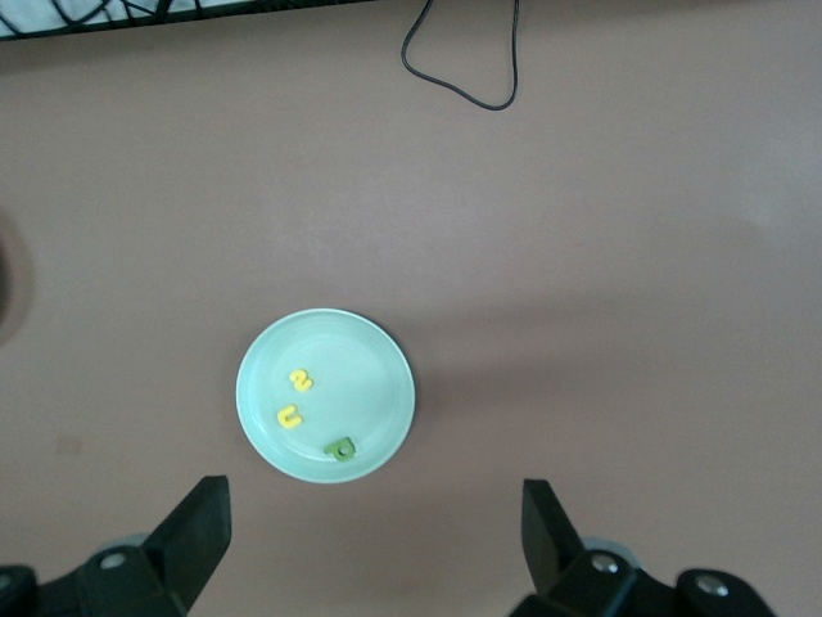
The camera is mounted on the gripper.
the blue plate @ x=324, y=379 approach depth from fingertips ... 40.4 centimeters.
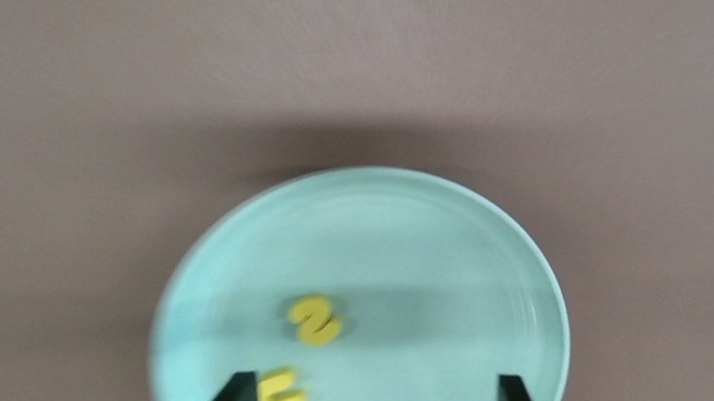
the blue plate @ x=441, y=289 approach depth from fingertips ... 10.3 centimeters.
